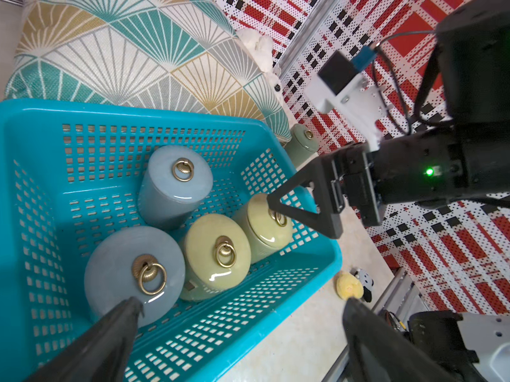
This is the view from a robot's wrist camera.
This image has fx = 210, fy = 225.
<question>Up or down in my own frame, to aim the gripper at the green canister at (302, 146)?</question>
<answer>You'd move down.</answer>
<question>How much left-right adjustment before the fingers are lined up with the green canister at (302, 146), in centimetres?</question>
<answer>Close to 14.7cm right.</answer>
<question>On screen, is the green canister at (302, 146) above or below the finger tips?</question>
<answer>The green canister at (302, 146) appears above the finger tips in the photo.</answer>
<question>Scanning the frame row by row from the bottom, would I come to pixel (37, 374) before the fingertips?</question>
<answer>Yes.</answer>
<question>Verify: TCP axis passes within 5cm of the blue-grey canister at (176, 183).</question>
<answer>No</answer>
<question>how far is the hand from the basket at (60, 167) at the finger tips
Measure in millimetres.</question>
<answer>It's 255mm.</answer>
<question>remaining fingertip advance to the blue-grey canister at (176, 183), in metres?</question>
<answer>0.158m.</answer>
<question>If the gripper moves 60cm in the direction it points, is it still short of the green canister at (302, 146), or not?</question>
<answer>No</answer>
